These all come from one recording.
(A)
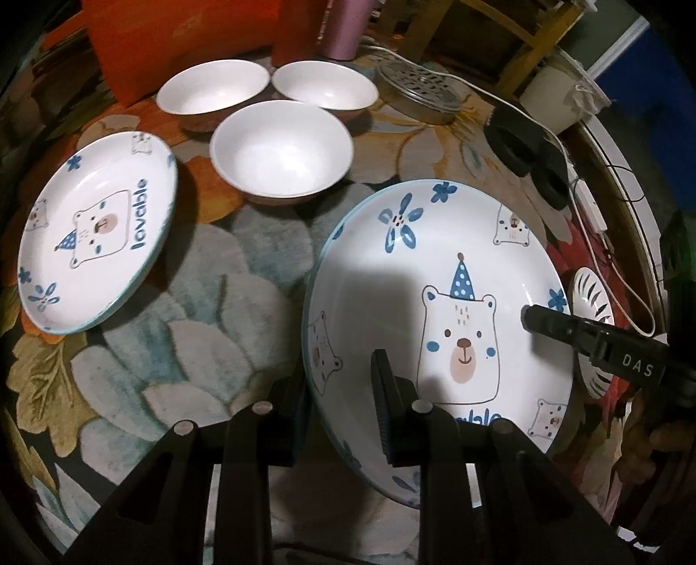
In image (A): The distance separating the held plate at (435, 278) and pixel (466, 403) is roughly 0.08 m.
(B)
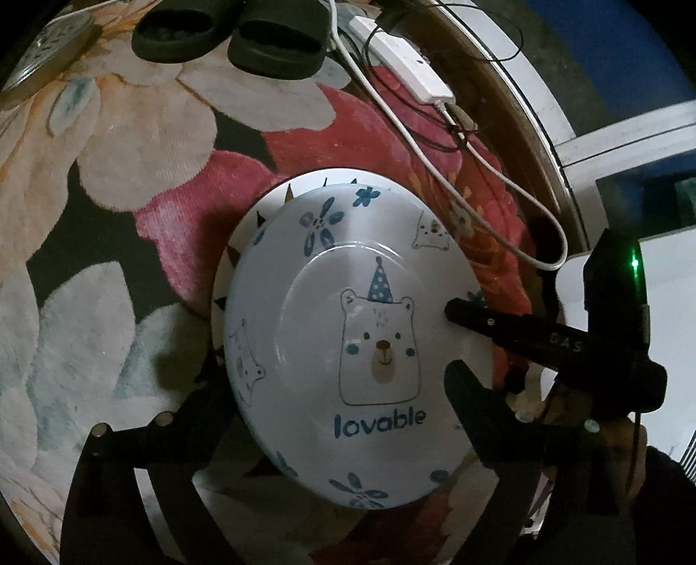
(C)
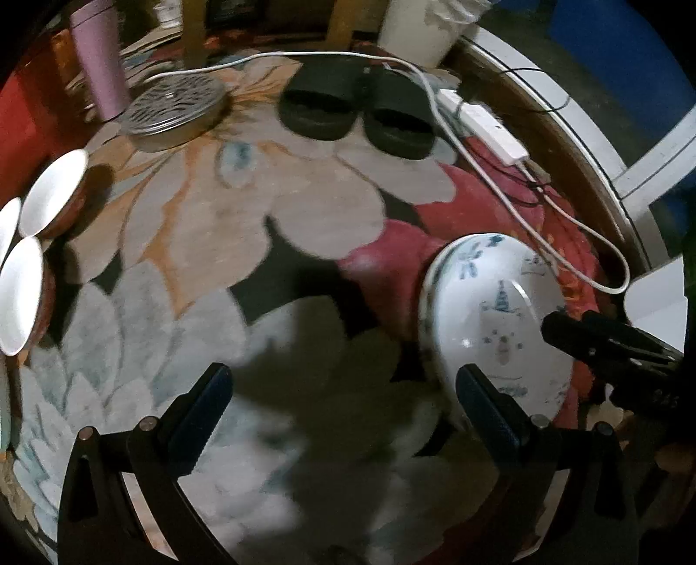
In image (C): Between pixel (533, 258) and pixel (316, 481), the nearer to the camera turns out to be pixel (316, 481).
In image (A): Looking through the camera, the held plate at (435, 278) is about 0.16 m away.
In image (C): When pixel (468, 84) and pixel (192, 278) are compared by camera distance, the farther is pixel (468, 84).
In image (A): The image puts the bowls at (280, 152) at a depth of 0.21 m.
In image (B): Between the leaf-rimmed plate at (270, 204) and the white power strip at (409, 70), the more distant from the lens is the white power strip.
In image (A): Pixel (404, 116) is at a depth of 0.30 m.
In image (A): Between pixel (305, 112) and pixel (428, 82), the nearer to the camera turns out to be pixel (305, 112).
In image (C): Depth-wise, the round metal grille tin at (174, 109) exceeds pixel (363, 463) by 0.03 m.
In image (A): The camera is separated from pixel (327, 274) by 0.11 m.
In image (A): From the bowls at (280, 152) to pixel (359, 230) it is 0.14 m.
